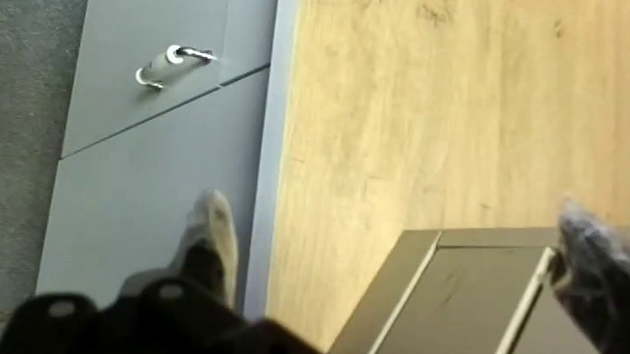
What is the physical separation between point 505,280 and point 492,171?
191mm

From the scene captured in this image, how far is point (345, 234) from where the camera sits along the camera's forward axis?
17.40 inches

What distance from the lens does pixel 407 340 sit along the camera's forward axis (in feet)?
1.245

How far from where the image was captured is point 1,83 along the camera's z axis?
3.581ft

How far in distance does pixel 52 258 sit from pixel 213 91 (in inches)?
23.55

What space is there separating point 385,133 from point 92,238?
523 millimetres

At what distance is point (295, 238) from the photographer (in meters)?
0.415

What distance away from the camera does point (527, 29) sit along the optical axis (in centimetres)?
60.3

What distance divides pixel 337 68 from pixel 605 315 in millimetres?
342

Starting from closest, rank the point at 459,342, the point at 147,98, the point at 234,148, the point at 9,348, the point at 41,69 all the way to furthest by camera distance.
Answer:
the point at 9,348, the point at 459,342, the point at 234,148, the point at 147,98, the point at 41,69

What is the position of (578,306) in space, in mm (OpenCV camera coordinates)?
(63, 31, 155)

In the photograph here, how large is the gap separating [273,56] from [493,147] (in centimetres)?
21.8

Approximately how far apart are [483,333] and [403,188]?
6.21 inches

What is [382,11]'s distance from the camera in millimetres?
497

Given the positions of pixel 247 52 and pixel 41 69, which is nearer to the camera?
pixel 247 52

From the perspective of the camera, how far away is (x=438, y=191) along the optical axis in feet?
1.660

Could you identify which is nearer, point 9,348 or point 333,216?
point 9,348

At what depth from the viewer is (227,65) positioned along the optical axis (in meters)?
0.560

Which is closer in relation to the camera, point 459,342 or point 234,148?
point 459,342

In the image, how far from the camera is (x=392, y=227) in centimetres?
47.1

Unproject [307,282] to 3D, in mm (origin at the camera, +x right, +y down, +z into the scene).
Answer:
(-6, 71, 415)

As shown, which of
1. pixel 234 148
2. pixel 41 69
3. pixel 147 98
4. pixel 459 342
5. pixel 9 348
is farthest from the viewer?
pixel 41 69

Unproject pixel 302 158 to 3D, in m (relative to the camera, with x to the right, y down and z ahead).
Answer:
(-0.009, -0.013, 0.431)
